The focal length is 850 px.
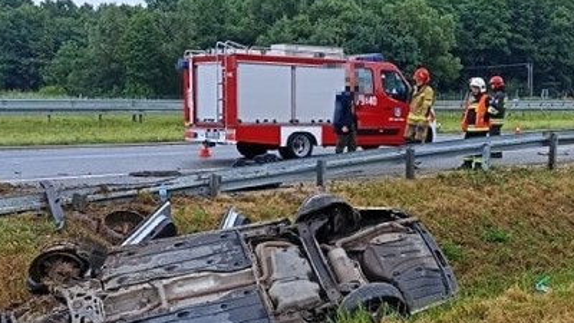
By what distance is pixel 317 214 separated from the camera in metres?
7.18

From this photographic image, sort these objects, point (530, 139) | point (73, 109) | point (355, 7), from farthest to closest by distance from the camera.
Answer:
point (355, 7) > point (73, 109) > point (530, 139)

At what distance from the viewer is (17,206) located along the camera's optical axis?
881cm

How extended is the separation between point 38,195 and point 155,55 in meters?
47.5

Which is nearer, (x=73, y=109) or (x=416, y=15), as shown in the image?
(x=73, y=109)

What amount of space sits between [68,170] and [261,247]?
7882mm

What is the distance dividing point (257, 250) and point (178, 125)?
64.4 feet

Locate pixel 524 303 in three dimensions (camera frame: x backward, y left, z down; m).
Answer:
(-6.78, -1.95, 1.17)

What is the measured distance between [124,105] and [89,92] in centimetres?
3304

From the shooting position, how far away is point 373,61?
1687 centimetres

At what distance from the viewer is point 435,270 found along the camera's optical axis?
286 inches

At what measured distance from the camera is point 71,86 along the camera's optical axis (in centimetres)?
6328

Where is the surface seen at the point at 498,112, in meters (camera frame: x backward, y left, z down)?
(-13.03, -3.31, -0.77)

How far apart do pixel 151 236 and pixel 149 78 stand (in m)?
49.4

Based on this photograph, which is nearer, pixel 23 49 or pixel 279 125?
pixel 279 125

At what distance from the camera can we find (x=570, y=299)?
684cm

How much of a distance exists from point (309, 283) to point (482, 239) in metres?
3.93

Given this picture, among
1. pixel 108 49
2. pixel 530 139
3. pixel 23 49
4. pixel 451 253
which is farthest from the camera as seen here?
pixel 23 49

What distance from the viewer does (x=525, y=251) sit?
9.90m

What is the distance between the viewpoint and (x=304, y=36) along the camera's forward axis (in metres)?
47.3

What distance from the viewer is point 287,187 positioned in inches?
418

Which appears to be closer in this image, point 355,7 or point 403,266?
point 403,266

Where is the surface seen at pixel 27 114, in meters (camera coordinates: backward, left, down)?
(-25.56, 7.53, -1.37)
